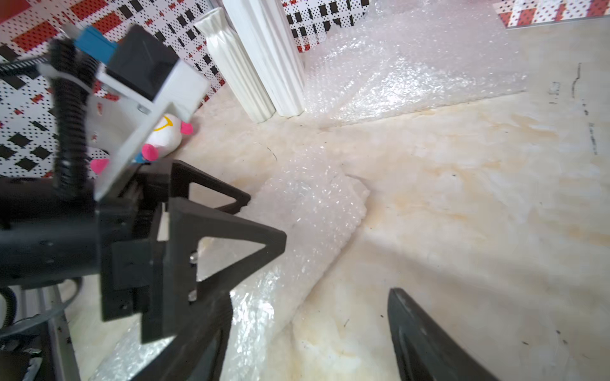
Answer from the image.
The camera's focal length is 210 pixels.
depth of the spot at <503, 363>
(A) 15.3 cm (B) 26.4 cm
(A) 15.3 cm
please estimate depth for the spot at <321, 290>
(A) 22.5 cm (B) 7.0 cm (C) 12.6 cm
(A) 22.5 cm
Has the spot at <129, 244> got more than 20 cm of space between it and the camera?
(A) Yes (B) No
(B) No
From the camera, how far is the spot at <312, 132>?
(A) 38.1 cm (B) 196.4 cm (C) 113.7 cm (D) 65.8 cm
(A) 38.1 cm
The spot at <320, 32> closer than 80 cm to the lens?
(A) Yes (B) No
(A) Yes
